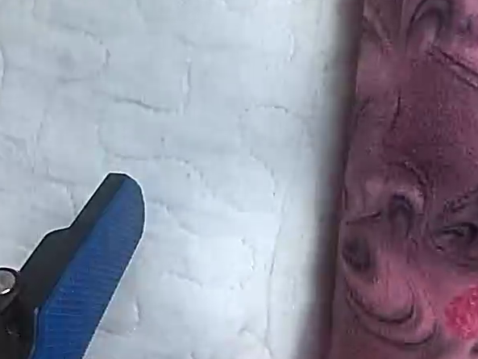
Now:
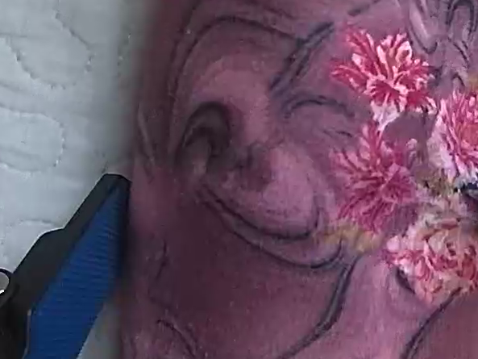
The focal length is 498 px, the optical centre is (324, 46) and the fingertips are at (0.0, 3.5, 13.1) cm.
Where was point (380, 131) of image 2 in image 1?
out of view
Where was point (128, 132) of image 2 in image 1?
[348, 35]
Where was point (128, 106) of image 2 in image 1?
[343, 20]
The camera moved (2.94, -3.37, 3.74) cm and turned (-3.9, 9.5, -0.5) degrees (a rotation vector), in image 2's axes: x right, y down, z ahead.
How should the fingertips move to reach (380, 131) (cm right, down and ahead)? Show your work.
In image 1: out of view, so can't triangulate
Estimated depth ≈ 9.1 cm
Right of the camera = (x - centre x) × depth / focal length = (380 - 324) × 9.1 / 498 = 1.0 cm
Down from the camera = (y - centre y) × depth / focal length = (131 - 46) × 9.1 / 498 = 1.6 cm
From the fingertips = (right, down, depth) - fingertips = (1.0, 1.6, 9.1) - (0.0, 3.5, 13.1) = (1.0, -1.9, -4.0) cm
Is that point where the fingertips would close? no
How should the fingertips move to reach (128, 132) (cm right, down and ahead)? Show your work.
In image 1: (348, 35)
Lens distortion: too large to triangulate
Estimated depth ≈ 11.5 cm
Right of the camera ≈ -4.8 cm
Down from the camera ≈ 2.1 cm
From the fingertips = (right, down, depth) - fingertips = (-4.8, 2.1, 11.5) - (0.0, 3.5, 13.1) = (-4.8, -1.4, -1.6) cm
Is that point where the fingertips would close? maybe
